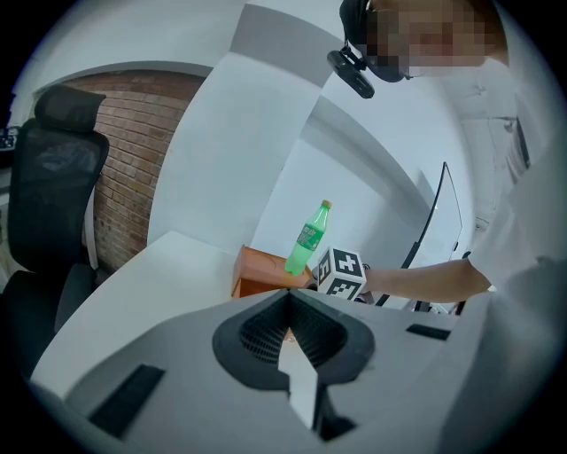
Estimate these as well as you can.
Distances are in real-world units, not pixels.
The direct distance between the point at (368, 178) and the point at (190, 191) works out to 91.3 centimetres.
Comparing the point at (246, 238) and the point at (378, 169), the smaller distance from the camera belongs to the point at (246, 238).
Of the pair the point at (368, 178) and the point at (203, 301), the one farther out is the point at (368, 178).
For the point at (366, 215) versus the point at (277, 115), the deeper object is the point at (366, 215).
The real-world distance between the point at (203, 301) and the point at (277, 115) is approximately 57.3 centimetres.
The photo places the point at (190, 191) at a depth of 39.2 centimetres.
